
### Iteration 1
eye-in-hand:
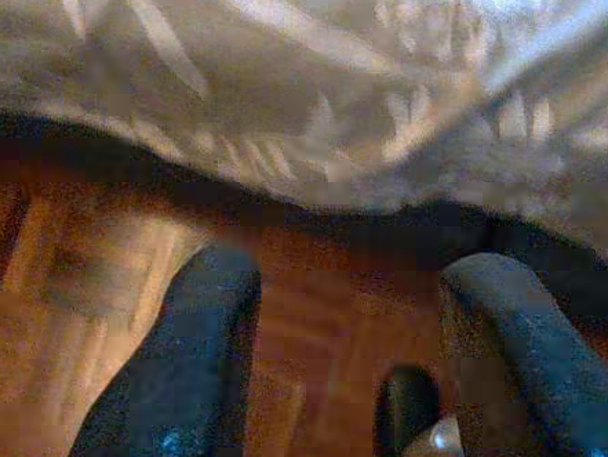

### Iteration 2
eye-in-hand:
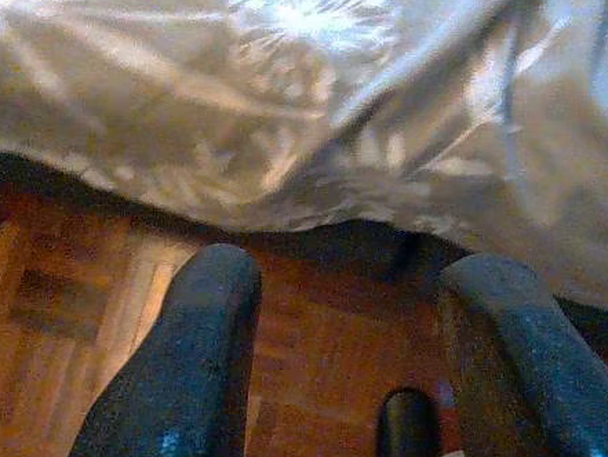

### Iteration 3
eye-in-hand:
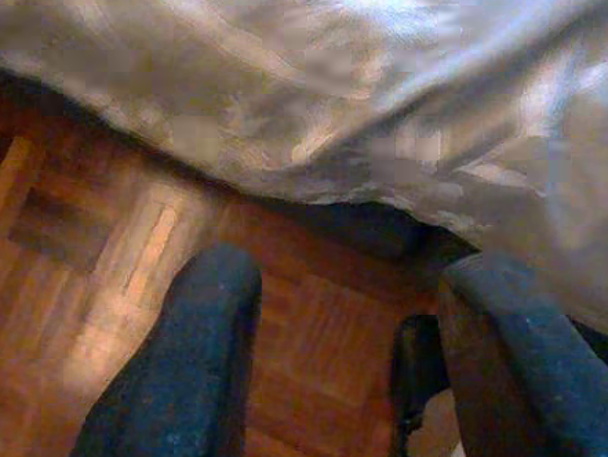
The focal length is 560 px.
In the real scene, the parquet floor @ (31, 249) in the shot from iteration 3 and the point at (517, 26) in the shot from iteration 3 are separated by 64.7 centimetres, point to point.
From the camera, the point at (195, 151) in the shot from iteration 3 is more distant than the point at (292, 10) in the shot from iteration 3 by 10.7 centimetres.
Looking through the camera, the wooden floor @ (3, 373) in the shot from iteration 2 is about 69.7 centimetres away.
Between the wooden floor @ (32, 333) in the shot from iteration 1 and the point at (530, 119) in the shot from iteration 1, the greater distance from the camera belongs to the wooden floor @ (32, 333) in the shot from iteration 1.
